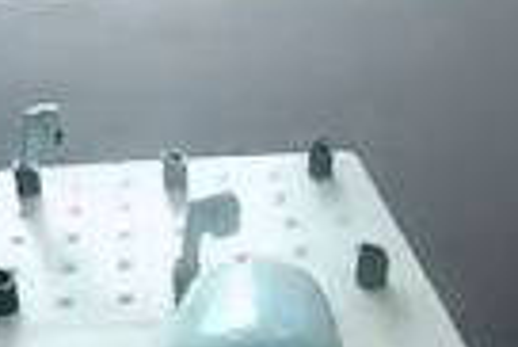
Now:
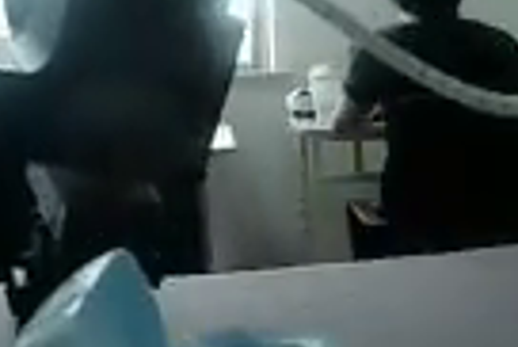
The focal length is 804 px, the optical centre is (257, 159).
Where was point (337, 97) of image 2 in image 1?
out of view
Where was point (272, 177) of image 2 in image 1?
out of view
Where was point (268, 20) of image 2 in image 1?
out of view
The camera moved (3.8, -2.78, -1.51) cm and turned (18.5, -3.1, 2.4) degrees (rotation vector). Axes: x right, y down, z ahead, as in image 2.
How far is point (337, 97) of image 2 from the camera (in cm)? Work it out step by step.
Match in image 1: out of view, so can't triangulate
Depth by eye ≈ 228.5 cm
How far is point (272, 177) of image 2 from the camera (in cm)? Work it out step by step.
Match in image 1: out of view, so can't triangulate
Depth by eye ≈ 249.3 cm
